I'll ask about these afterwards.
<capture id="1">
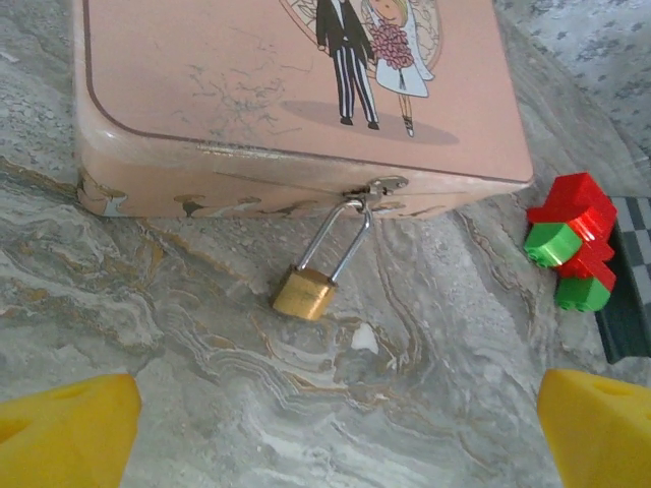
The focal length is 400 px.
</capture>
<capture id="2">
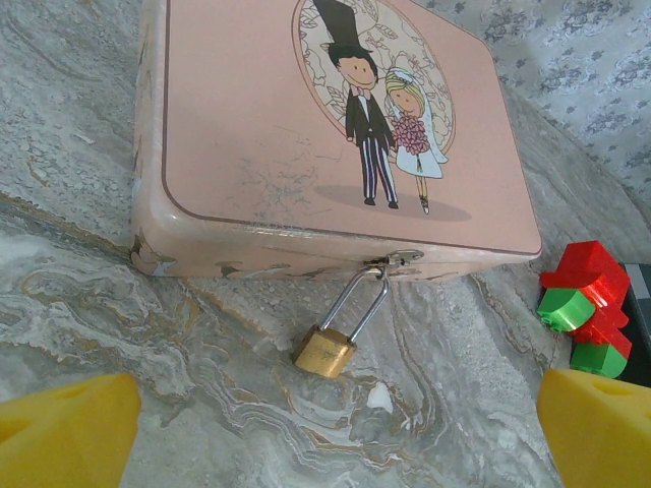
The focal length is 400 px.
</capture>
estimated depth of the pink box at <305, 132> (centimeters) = 18
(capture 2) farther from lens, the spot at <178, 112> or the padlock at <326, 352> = padlock at <326, 352>
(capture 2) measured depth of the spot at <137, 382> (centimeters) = 19
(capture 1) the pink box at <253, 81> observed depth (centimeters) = 14
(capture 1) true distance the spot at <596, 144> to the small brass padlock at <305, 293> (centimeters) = 54
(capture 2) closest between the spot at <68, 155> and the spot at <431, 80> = spot at <68, 155>
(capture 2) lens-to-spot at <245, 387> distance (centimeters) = 22
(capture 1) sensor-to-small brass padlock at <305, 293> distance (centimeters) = 21
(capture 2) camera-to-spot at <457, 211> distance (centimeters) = 23
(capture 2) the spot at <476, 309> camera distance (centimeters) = 34
